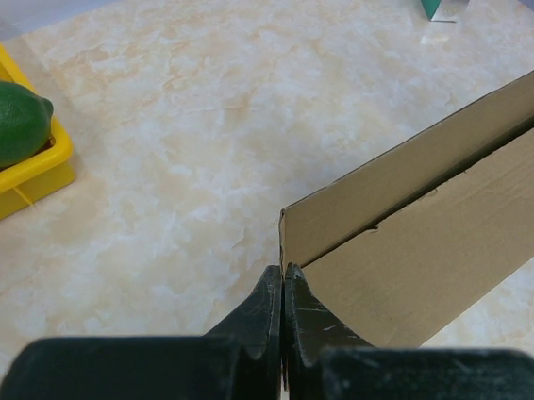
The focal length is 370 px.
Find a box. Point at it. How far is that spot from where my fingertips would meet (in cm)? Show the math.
Where the fingertips would meet: at (284, 274), depth ≈ 14.9 cm
Box: at (400, 244), depth ≈ 18.9 cm
Ahead = object depth - fingertip depth = 18.9 - 14.9 = 4.0 cm
Right of the fingertips ≈ 6.0 cm
Down from the fingertips ≈ -1.0 cm
Total distance = sqrt(ahead^2 + right^2 + down^2) = sqrt(4.0^2 + 6.0^2 + (-1.0)^2) = 7.3 cm
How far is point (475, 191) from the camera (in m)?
0.202
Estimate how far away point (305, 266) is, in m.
0.181
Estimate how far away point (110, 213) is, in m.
0.375
